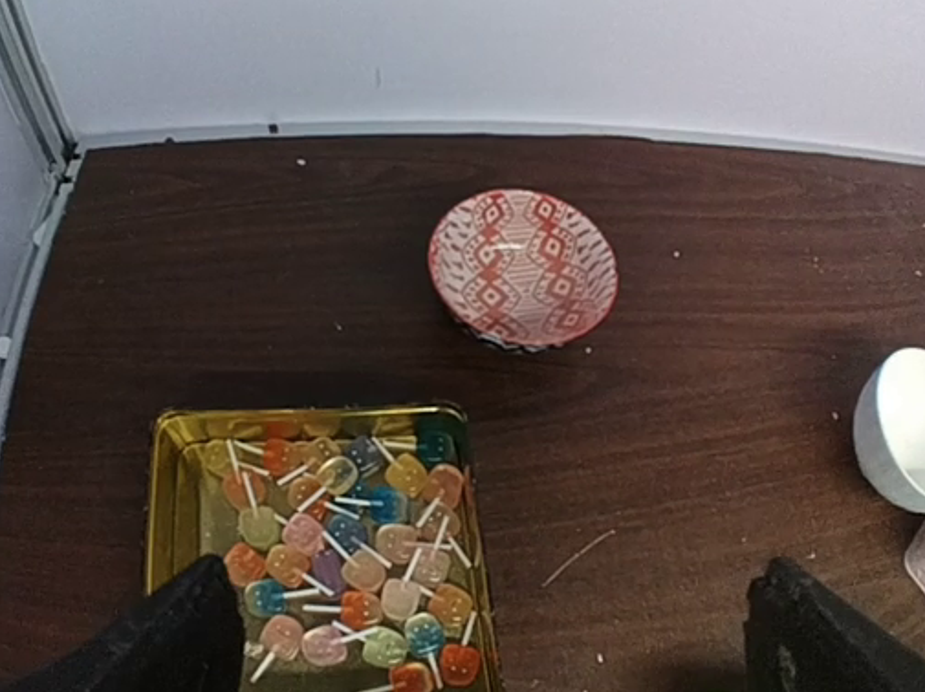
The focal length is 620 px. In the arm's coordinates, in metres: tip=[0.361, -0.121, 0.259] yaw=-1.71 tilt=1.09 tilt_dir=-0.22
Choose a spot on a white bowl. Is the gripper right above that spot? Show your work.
White bowl: at (922, 429)
Where the gripper would land: (427, 661)
Offset right in the image ~ 0.358 m
Offset up in the image ~ 0.131 m
Image right, in the arm's axes = (cos(yaw), sin(yaw)) = (cos(-1.71), sin(-1.71)) = (-0.139, -0.990)
Image up, in the arm's axes = (-sin(yaw), cos(yaw)) = (0.990, -0.139)
Move = offset right * image right + offset up * image up = 0.358 * (-0.139, -0.990) + 0.131 * (0.990, -0.139) = (0.080, -0.373) m
Target = tip + move = (0.361, -0.121) + (0.080, -0.373) = (0.441, -0.494) m
Distance to move = sqrt(0.080**2 + (-0.373)**2) = 0.381 m
Lined up (within 0.02 m)? 0.381 >= 0.02, so no
